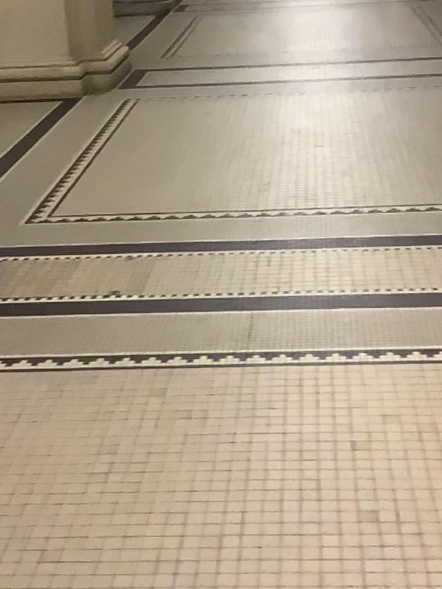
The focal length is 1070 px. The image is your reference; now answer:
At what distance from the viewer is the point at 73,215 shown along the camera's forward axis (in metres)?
4.63

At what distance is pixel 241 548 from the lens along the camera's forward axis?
94.9 inches

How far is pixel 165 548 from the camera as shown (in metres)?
2.43

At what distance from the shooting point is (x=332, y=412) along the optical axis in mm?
2959

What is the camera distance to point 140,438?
290cm

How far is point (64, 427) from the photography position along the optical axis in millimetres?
2967

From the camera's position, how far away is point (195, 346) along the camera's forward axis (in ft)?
11.2

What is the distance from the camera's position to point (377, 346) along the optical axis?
3318mm
